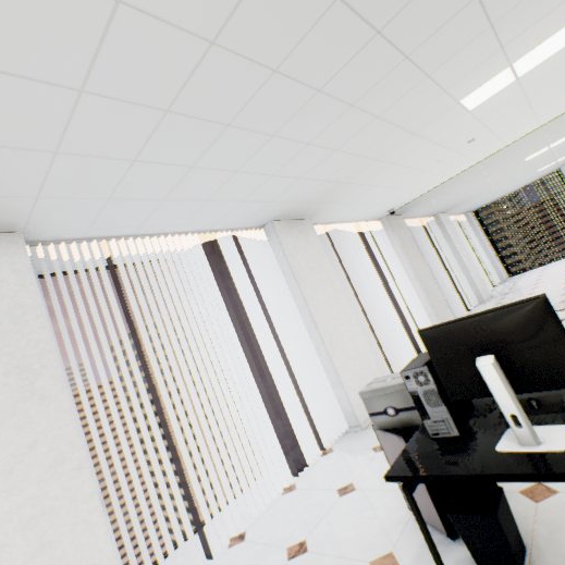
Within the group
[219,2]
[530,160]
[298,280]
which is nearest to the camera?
[219,2]

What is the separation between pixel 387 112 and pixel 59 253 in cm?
336

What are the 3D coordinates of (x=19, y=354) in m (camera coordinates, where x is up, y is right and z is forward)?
(-0.49, -1.81, 2.31)

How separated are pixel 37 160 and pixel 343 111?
2299mm

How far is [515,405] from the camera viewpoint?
140cm

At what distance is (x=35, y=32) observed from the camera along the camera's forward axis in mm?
1322

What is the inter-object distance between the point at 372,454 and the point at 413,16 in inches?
149

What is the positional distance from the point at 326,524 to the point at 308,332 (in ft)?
7.60

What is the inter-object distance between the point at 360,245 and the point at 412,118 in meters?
4.95

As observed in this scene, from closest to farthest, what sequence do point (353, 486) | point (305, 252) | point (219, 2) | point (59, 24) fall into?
point (59, 24), point (219, 2), point (353, 486), point (305, 252)

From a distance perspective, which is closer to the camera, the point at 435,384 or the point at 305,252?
the point at 435,384

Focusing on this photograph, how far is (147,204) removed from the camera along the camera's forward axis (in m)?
3.01

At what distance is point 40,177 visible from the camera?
2123 millimetres

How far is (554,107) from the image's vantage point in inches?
211

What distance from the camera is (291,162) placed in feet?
11.2

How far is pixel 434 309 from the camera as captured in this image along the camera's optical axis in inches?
306

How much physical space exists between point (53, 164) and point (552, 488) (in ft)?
12.1

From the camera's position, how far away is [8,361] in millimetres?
2256

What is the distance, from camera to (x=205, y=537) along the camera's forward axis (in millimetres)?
3425

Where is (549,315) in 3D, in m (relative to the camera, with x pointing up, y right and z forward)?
(-0.12, 0.98, 1.35)

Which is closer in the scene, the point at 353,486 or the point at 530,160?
the point at 353,486

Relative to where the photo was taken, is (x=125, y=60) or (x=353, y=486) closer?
(x=125, y=60)

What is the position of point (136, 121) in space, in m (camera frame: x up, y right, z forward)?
(0.97, -0.88, 2.02)
